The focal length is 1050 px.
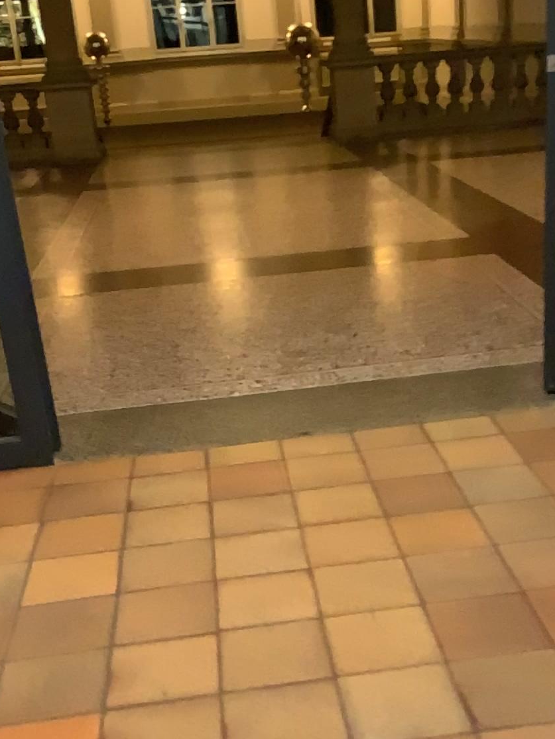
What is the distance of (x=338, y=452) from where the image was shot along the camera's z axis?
3464mm

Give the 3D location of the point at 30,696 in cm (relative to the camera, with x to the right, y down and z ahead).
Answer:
(-55, 72, 233)

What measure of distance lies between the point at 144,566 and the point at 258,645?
53cm

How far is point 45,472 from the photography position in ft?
11.5

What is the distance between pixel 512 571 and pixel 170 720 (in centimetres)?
96

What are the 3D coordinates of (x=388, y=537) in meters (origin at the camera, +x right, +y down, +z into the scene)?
(0.31, 0.46, 2.87)

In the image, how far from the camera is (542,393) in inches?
148

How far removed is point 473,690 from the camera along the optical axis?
2.19m

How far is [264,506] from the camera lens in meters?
3.13

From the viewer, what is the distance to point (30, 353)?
340 cm

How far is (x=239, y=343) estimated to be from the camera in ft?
15.4

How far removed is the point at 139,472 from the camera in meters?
3.46

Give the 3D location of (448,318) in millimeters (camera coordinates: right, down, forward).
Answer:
(778, -233, 4771)

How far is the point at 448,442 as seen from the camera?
3.46 metres
